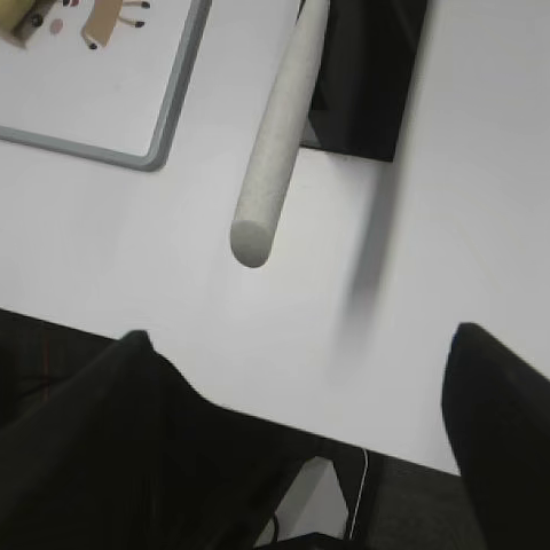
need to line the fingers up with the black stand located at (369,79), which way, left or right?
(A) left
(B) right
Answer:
B
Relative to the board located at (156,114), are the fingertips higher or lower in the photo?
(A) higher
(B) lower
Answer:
B
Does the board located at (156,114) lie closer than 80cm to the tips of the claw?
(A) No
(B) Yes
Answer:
B
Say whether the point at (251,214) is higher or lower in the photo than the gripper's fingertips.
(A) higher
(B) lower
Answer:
A
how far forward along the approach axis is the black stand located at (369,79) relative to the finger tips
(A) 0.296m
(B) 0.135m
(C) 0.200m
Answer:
A
